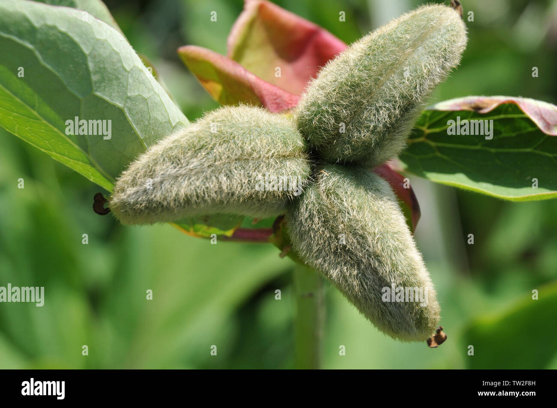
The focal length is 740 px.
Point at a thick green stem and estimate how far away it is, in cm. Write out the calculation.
Pixel: (308, 317)
Edges: (306, 267), (309, 367)
Apparent size = √((309 − 306)² + (367 − 267)²) = 100 px
Actual size ≈ 2.2 cm
Distance from the camera = focal length × actual size ÷ apparent size = 740 × 2.2 ÷ 100 = 16.3 cm
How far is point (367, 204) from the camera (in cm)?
12.0
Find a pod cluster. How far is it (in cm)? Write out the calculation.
Pixel: (334, 172)
Edges: (123, 222), (457, 63)
Apparent size = √((457 − 123)² + (222 − 63)²) = 370 px
Actual size ≈ 6.0 cm
Distance from the camera = focal length × actual size ÷ apparent size = 740 × 6.0 ÷ 370 = 12.0 cm
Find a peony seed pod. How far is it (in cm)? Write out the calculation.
Pixel: (215, 169)
Edges: (110, 199), (304, 146)
Apparent size = √((304 − 110)² + (199 − 146)²) = 201 px
Actual size ≈ 3.1 cm
Distance from the camera = focal length × actual size ÷ apparent size = 740 × 3.1 ÷ 201 = 11.4 cm
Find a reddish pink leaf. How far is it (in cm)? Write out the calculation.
Pixel: (233, 81)
Edges: (178, 51), (292, 107)
Apparent size = √((292 − 178)² + (107 − 51)²) = 127 px
Actual size ≈ 2.4 cm
Distance from the camera = focal length × actual size ÷ apparent size = 740 × 2.4 ÷ 127 = 14.0 cm
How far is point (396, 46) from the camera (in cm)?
12.1
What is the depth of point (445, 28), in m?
0.12
